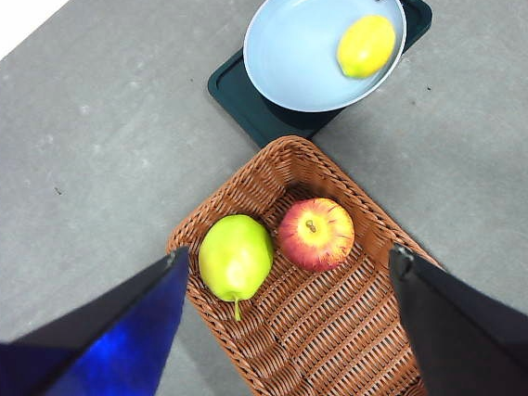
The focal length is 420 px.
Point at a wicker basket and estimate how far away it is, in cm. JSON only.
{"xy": [357, 340], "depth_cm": 42.0}
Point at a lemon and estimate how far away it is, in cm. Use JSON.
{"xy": [367, 45], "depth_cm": 48.6}
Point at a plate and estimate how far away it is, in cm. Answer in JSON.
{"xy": [302, 44], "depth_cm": 55.5}
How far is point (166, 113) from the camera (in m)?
0.582
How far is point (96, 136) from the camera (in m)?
0.600
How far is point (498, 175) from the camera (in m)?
0.444
